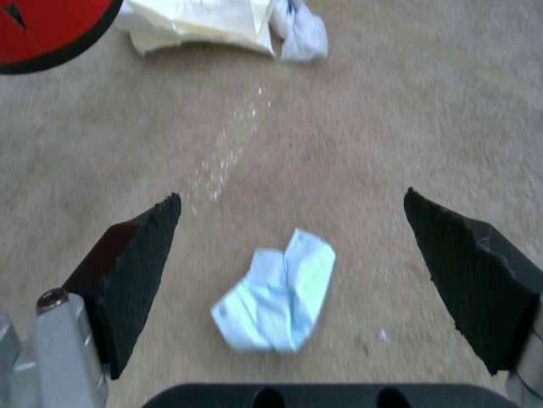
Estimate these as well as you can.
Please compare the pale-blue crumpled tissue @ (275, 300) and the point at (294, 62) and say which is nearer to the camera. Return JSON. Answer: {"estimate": "pale-blue crumpled tissue @ (275, 300)"}
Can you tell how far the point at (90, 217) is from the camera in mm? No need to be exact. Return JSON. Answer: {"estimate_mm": 303}
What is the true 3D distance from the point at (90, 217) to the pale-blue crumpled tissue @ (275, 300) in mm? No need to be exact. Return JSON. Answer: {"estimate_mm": 216}
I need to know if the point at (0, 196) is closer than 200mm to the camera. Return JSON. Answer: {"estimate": false}
